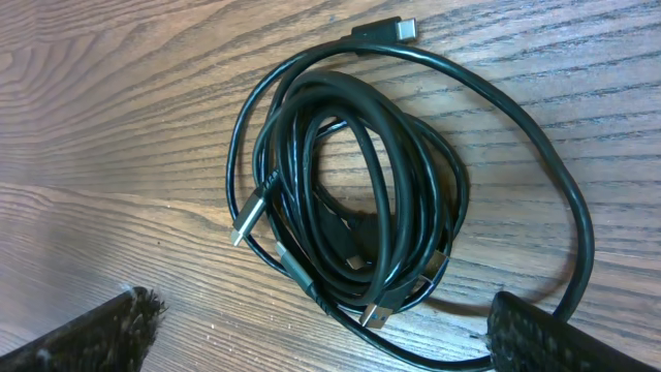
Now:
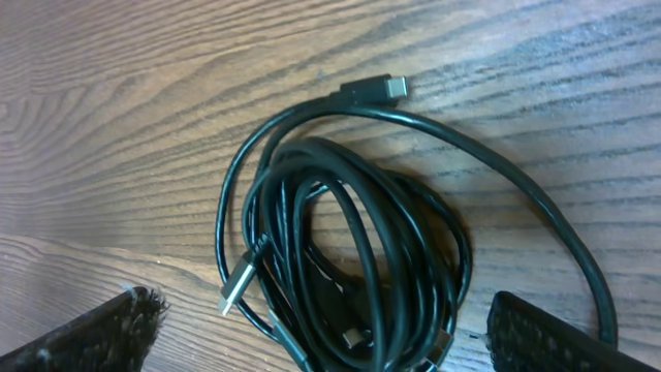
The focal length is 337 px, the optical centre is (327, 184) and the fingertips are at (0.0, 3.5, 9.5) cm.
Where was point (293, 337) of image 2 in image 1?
[300, 265]
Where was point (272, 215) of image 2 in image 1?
[283, 152]
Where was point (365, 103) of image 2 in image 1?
[376, 42]
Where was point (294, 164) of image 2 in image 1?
[311, 95]
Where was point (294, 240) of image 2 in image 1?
[303, 176]
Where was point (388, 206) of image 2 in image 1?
[402, 134]
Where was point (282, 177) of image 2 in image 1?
[296, 111]
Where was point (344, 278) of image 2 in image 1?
[349, 213]
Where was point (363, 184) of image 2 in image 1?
[379, 112]
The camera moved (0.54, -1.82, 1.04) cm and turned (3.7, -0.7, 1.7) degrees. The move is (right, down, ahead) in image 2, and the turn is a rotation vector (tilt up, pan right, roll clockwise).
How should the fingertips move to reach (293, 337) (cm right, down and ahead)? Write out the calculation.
In image 1: (300, 265)
Lens distortion: small
Without the rotation = (300, 265) rotated by (-3.7, 0.7, -1.7) degrees = (306, 289)
Disparity in y = 289 - 337 = -48 px
Pixels from centre = 289 - 184 = 105 px
Depth = (focal length * move down - pixels from centre * move ahead) / disparity = (337 * (-1.82) - 105 * 1.04) / (-48) = (-613.34 - 109.2) / (-48) = -722.54 / (-48) = 15.1 cm
Right of the camera = (x - centre x) * depth / focal length = (293 - 327) * 15.1 / 337 = -1.5 cm
Down from the camera = (y - centre y) * depth / focal length = (337 - 184) * 15.1 / 337 = 6.9 cm
Offset = (right, down, depth) - fingertips = (-1.5, 6.9, 15.1) - (0.0, 3.5, 9.5) = (-1.5, 3.4, 5.6) cm
Would closing now pinch that exact spot? no
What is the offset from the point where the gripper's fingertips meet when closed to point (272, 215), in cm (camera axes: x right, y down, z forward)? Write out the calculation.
In image 1: (283, 152)
Lens distortion: small
Without the rotation = (283, 152) rotated by (-3.7, 0.7, -1.7) degrees = (287, 175)
Disparity in y = 175 - 215 = -40 px
Pixels from centre = 175 - 184 = -9 px
Depth = (focal length * move down - pixels from centre * move ahead) / disparity = (337 * (-1.82) - (-9) * 1.04) / (-40) = (-613.34 - (-9.36)) / (-40) = -603.98 / (-40) = 15.1 cm
Right of the camera = (x - centre x) * depth / focal length = (272 - 327) * 15.1 / 337 = -2.5 cm
Down from the camera = (y - centre y) * depth / focal length = (215 - 184) * 15.1 / 337 = 1.4 cm
Offset = (right, down, depth) - fingertips = (-2.5, 1.4, 15.1) - (0.0, 3.5, 9.5) = (-2.5, -2.1, 5.6) cm
Would closing now pinch that exact spot? no
